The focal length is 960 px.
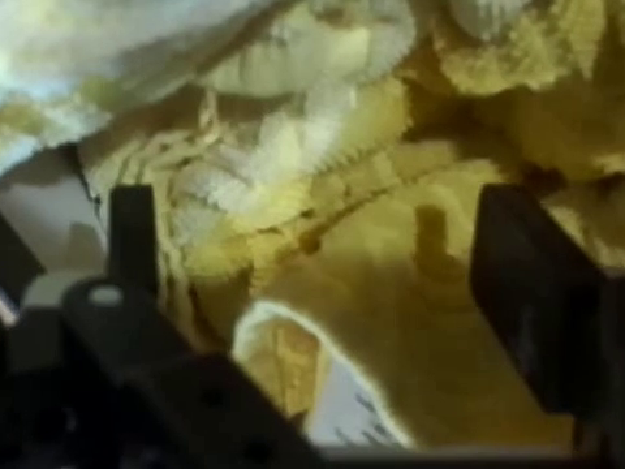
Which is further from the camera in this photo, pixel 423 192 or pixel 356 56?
pixel 423 192

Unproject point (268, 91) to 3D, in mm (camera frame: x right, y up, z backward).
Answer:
(-8, 25, -164)

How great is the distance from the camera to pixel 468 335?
0.176 metres

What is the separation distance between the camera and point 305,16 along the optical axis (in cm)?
15.7

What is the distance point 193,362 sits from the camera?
103mm

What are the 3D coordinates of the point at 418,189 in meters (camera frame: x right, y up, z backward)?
(0.020, 0.009, -0.187)

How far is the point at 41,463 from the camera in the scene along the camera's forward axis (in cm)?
11.7

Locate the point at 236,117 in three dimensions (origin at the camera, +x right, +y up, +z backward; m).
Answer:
(-0.014, 0.021, -0.171)

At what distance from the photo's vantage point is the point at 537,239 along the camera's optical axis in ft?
0.507

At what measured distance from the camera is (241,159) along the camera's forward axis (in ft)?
0.566

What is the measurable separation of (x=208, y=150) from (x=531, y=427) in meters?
0.070

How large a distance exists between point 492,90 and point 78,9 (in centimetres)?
8.7

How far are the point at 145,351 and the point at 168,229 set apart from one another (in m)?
0.067

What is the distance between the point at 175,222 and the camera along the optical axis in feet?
0.579

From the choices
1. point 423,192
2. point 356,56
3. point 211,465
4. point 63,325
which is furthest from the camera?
point 423,192

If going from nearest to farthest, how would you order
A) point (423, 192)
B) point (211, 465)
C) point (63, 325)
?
point (211, 465) < point (63, 325) < point (423, 192)

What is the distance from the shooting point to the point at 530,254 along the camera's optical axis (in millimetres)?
154

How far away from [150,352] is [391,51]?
0.268 ft

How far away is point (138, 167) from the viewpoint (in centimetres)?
17.8

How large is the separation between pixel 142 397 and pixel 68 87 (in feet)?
0.191

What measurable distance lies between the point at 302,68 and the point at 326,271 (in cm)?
4.0

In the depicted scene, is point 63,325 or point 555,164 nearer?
point 63,325
